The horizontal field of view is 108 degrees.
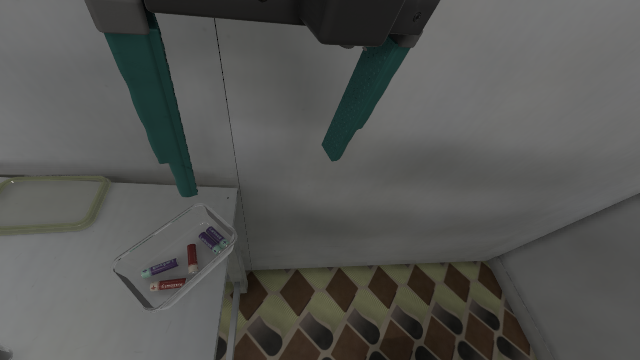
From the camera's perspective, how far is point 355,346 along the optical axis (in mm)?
1010

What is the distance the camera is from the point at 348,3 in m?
0.07

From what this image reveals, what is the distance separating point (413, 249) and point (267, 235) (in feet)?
2.28

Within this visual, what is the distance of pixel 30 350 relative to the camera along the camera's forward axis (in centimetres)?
30.6

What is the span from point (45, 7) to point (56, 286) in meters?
0.38

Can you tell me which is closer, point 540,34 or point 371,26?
point 371,26

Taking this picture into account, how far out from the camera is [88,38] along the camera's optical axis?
0.30 m

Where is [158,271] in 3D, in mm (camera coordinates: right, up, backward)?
(-259, -146, -374)

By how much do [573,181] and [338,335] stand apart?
1.02 meters

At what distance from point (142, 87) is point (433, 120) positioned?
481 mm

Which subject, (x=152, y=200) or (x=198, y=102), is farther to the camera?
(x=152, y=200)

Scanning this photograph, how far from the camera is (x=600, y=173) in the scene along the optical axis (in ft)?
2.28

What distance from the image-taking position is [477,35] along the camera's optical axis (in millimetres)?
342

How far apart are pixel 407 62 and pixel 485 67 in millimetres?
137

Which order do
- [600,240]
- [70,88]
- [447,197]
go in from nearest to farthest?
1. [70,88]
2. [447,197]
3. [600,240]

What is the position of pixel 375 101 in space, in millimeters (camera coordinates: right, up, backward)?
(44, 62, -185)

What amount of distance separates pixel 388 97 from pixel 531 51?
22.5 centimetres

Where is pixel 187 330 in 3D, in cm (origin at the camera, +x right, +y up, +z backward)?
(-19.7, -22.4, -34.8)

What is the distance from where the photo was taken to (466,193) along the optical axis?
28.17 inches

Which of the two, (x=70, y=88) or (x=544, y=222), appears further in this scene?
(x=544, y=222)

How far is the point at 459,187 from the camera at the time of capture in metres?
0.68

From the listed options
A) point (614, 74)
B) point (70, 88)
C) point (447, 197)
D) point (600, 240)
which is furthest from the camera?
point (600, 240)

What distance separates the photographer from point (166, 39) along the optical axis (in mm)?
308
